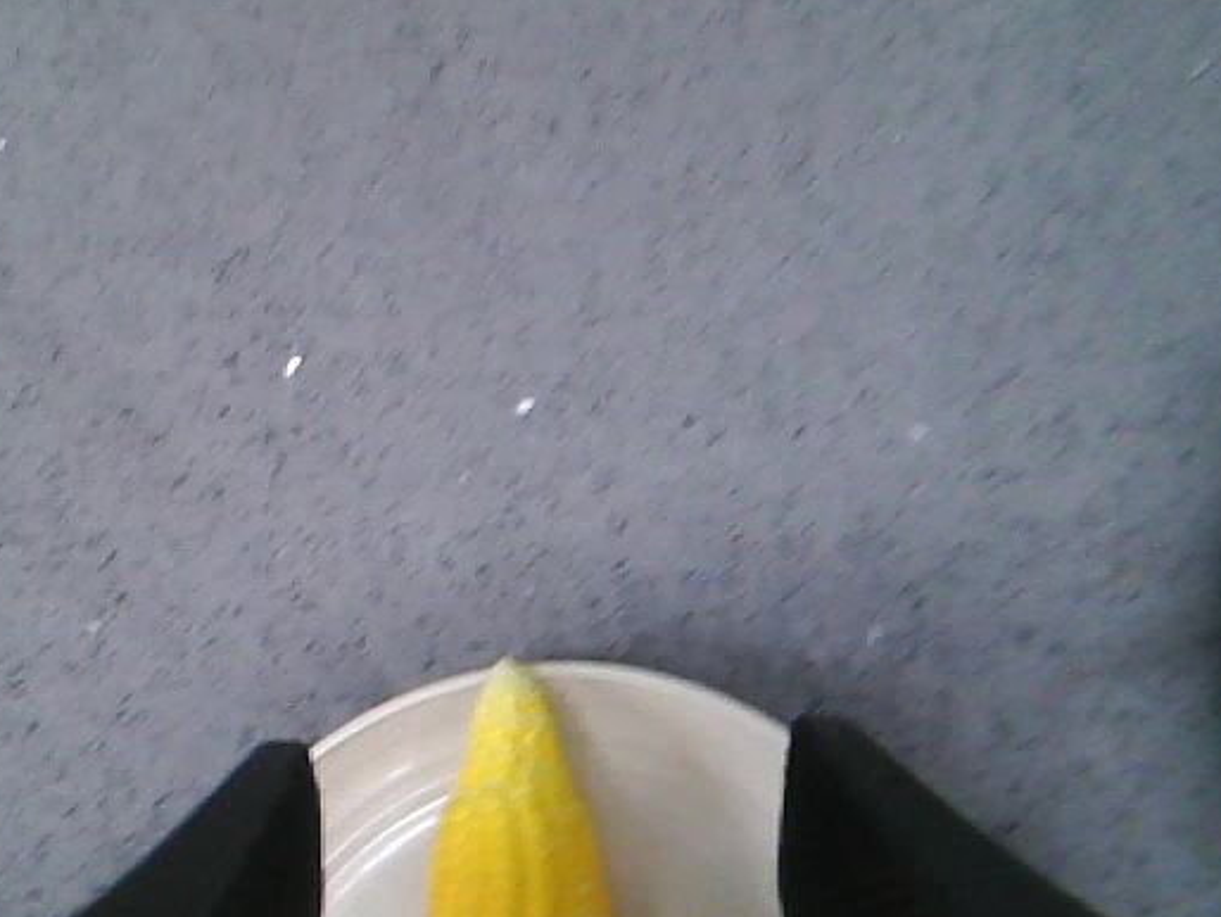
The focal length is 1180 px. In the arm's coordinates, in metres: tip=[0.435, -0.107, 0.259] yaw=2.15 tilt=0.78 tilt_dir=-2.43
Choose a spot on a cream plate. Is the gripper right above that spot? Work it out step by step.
Cream plate: pixel (704, 846)
Spot straight below the gripper: (619, 912)
Error right in the image ≈ 0.020 m
Error up in the image ≈ 0.016 m
Image right, in the arm's axes = (cos(yaw), sin(yaw)) = (cos(2.15), sin(2.15)) = (-0.547, 0.837)
Image up, in the arm's axes = (-sin(yaw), cos(yaw)) = (-0.837, -0.547)
Move = error right * image right + error up * image up = 0.020 * (-0.547, 0.837) + 0.016 * (-0.837, -0.547) = (-0.024, 0.008) m
Goal = tip + move = (0.435, -0.107) + (-0.024, 0.008) = (0.411, -0.099) m
Length of the move = sqrt((-0.024)^2 + 0.008^2) = 0.025 m
Lined up (within 0.02 m)? 0.025 >= 0.02, so no
